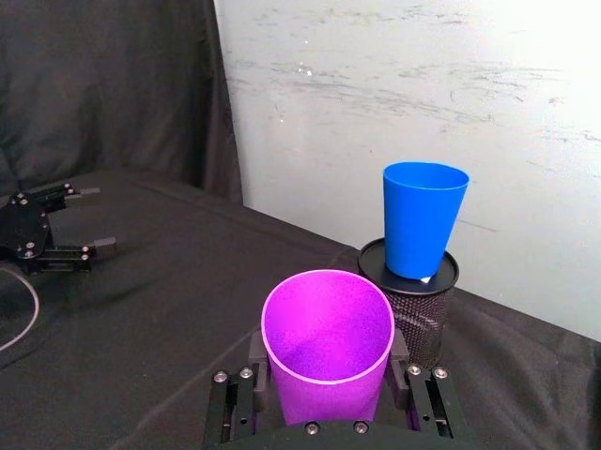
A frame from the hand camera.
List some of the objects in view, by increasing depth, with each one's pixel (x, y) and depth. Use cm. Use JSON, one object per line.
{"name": "blue cup", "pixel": [423, 201], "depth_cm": 25.7}
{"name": "black mesh container", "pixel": [419, 307], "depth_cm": 28.7}

